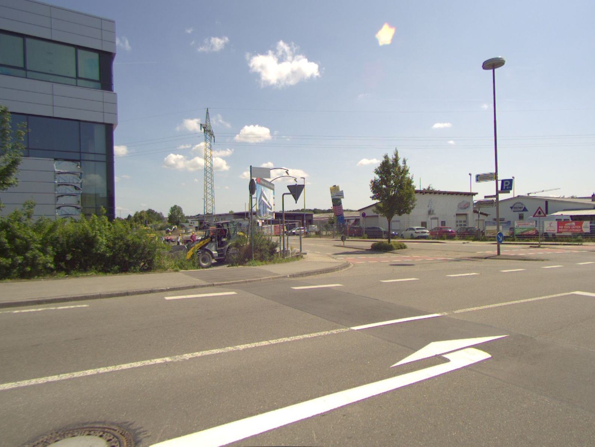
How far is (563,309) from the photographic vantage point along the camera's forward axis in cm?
673

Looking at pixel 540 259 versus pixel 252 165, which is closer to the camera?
pixel 252 165

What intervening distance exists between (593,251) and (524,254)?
4.89m

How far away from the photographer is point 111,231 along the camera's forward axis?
33.7ft

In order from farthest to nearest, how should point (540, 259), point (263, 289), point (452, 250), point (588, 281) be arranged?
point (452, 250)
point (540, 259)
point (588, 281)
point (263, 289)

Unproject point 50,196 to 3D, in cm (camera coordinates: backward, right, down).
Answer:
(-2087, -1442, -154)

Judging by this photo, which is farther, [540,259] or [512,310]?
[540,259]

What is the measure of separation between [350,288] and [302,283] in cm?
128

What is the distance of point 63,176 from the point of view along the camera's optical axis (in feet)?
69.7

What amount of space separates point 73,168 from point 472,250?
81.1 feet

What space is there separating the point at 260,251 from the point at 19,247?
838cm

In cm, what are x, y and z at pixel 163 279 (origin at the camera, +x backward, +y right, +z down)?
(-864, -321, 128)

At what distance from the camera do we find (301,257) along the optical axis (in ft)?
56.7

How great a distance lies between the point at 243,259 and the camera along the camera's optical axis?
14246mm

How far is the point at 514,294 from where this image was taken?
817 cm

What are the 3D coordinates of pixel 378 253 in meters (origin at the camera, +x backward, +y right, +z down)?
(-22.35, 4.88, 1.75)

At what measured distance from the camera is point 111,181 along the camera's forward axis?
2285cm

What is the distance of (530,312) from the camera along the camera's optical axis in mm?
6500

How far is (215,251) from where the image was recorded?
21488mm

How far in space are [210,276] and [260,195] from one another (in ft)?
31.0

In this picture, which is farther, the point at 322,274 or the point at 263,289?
the point at 322,274

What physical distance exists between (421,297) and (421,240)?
26.8 meters

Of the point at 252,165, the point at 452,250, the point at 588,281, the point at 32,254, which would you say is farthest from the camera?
the point at 452,250
